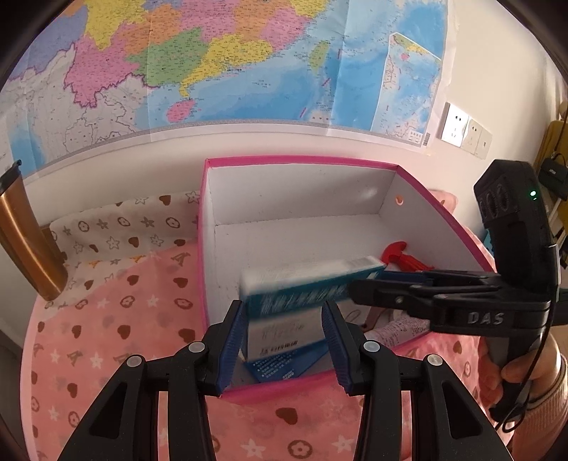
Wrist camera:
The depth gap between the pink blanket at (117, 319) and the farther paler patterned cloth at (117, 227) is 6.4 centimeters.
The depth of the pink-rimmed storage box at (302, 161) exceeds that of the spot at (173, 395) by 21.5 centimeters.
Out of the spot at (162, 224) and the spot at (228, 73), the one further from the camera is the spot at (162, 224).
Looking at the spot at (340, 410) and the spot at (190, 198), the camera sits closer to the spot at (340, 410).
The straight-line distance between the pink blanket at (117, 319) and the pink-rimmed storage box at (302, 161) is 29.9 centimeters.
